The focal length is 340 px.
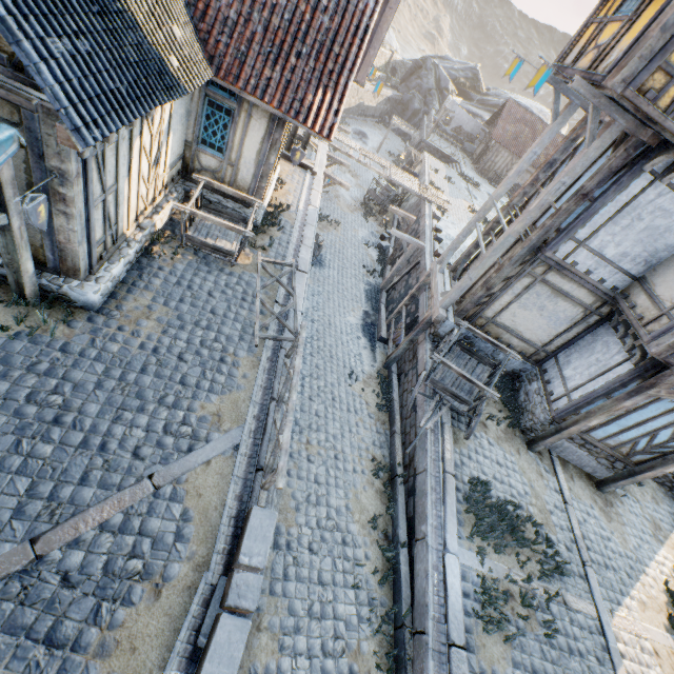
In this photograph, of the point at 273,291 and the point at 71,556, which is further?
the point at 273,291

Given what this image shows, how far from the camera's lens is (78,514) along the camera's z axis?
4.61m

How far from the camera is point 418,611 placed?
596 cm

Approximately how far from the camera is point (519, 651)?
20.1ft

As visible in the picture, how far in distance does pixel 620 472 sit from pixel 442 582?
23.7 ft

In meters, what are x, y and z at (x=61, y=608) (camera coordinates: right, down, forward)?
(-3.30, 3.25, 4.04)

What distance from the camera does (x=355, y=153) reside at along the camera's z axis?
1215 inches

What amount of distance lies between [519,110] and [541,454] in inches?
1376

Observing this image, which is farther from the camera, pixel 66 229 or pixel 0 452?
pixel 66 229

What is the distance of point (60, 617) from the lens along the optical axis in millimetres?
3986

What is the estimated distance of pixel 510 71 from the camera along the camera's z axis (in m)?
8.80

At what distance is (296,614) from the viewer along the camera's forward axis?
5.87 meters

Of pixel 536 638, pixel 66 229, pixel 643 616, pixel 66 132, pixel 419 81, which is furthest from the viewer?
pixel 419 81

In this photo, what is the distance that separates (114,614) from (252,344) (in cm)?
490

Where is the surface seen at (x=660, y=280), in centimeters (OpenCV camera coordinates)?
(775, -135, 806)

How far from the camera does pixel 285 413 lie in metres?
5.91

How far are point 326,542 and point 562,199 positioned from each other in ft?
33.8

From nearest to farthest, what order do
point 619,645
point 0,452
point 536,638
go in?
point 0,452 < point 536,638 < point 619,645

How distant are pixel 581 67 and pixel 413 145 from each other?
2885 centimetres

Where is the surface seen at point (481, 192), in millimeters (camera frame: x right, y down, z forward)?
(12407, -12407, 28875)

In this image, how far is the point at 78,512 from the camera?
462 cm

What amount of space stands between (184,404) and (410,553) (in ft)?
18.5
